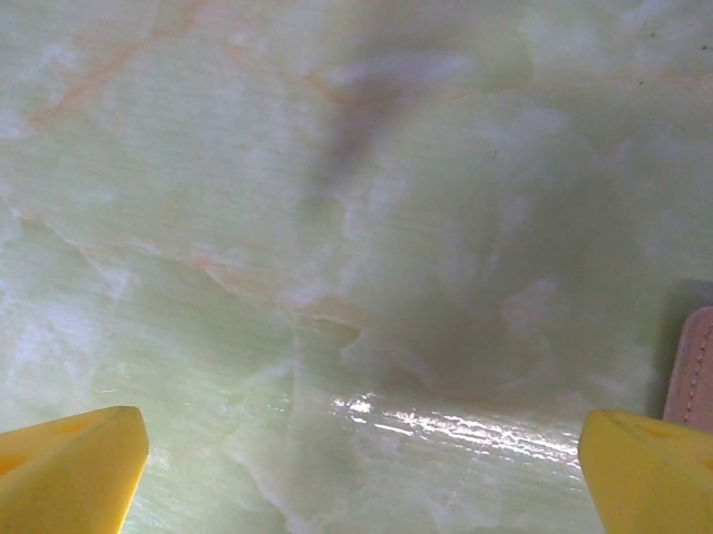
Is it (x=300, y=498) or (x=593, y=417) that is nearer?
(x=593, y=417)

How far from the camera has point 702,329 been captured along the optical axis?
103 mm

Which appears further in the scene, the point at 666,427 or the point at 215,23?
the point at 215,23

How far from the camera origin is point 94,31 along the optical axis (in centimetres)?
10.0

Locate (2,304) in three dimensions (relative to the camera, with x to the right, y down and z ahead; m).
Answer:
(-0.093, 0.010, 0.114)

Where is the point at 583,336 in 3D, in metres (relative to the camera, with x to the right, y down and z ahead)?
(0.055, 0.017, 0.105)

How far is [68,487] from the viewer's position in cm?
7.1

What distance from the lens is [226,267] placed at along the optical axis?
108 millimetres

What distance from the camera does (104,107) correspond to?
10.3 centimetres

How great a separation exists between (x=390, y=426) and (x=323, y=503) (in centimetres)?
3.0

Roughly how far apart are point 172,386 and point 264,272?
0.04 m

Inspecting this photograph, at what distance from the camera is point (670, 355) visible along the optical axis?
105 mm

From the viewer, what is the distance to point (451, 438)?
0.11 meters

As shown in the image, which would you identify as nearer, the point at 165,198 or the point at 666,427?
the point at 666,427

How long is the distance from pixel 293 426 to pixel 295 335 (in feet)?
0.08

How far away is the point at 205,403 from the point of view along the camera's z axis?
0.378ft

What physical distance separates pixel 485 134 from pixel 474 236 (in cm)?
2.3

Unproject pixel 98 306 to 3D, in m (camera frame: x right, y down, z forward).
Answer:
(-0.067, 0.010, 0.112)

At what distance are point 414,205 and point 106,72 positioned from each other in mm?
79

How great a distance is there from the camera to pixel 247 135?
0.336ft

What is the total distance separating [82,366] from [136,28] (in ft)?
0.28
